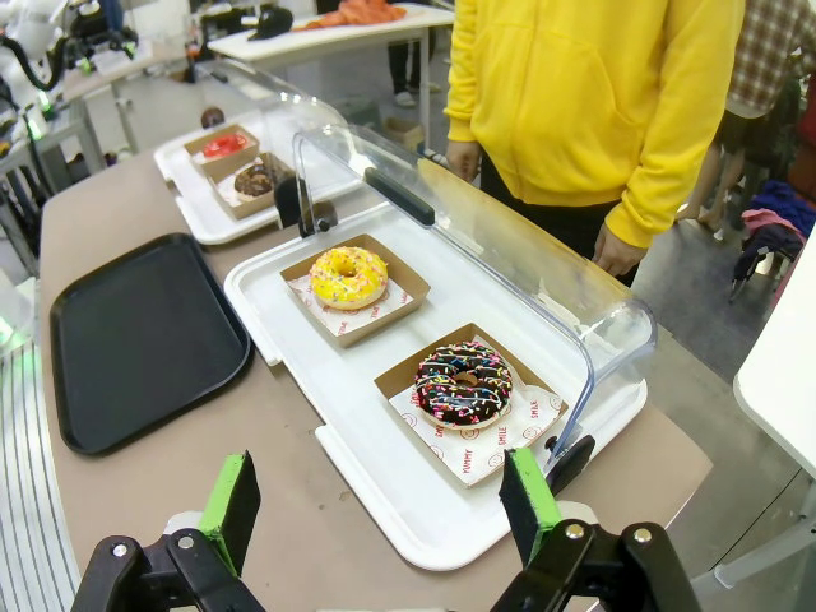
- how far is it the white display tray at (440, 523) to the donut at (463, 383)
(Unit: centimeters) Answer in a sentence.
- A string stretched from the white display tray at (440, 523) to the donut at (463, 383) would measure 14.0cm.
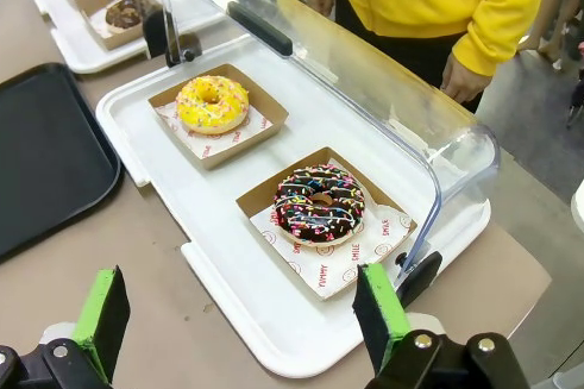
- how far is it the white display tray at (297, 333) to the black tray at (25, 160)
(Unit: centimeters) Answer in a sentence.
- A string stretched from the white display tray at (297, 333) to the black tray at (25, 160) would measure 43.9cm.
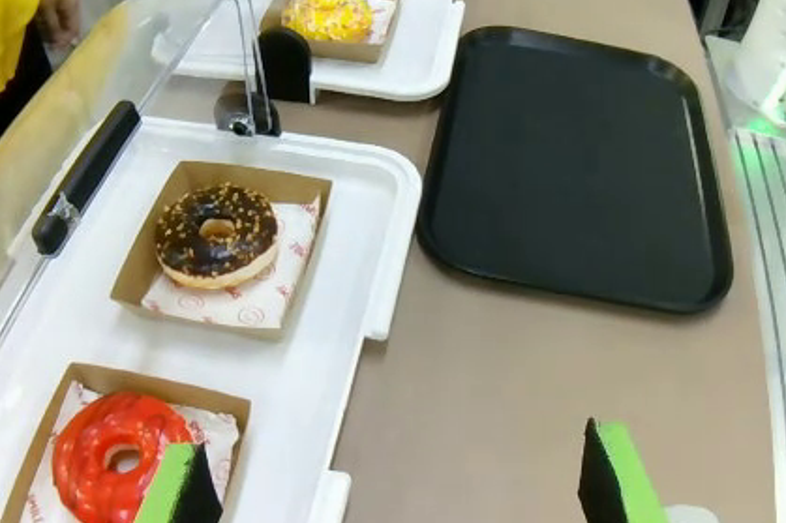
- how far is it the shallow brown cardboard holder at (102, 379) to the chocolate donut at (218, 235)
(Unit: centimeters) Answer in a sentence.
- A string stretched from the shallow brown cardboard holder at (102, 379) to the chocolate donut at (218, 235) would measure 13.7cm.
